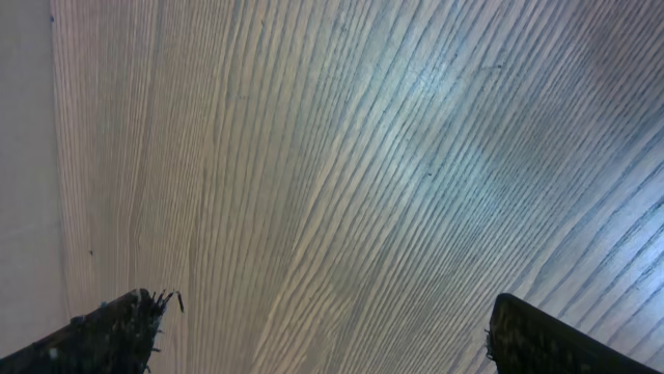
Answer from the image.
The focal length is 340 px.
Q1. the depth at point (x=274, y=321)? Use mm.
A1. Close to 355mm.

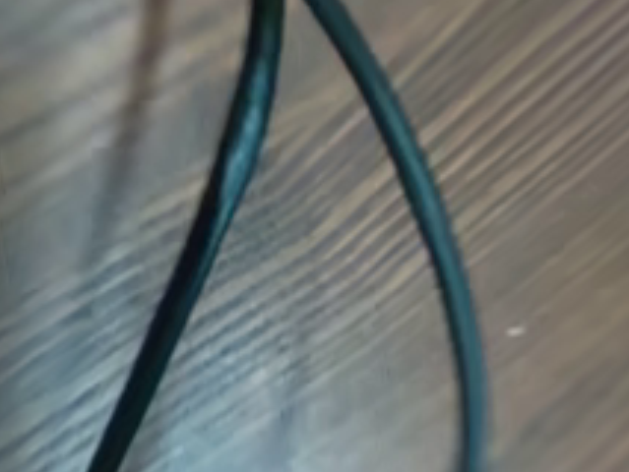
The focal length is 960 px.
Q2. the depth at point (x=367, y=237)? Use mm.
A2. Close to 207mm.

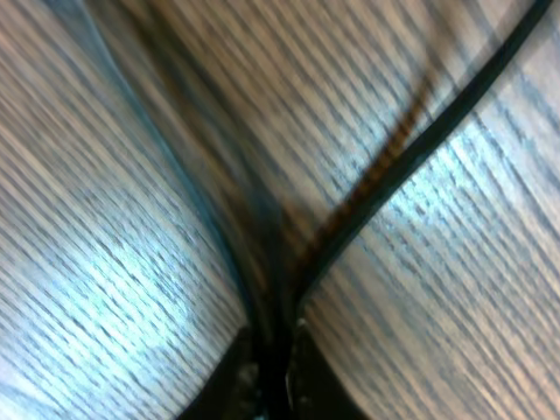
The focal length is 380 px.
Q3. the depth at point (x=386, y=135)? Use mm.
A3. Close to 84mm.

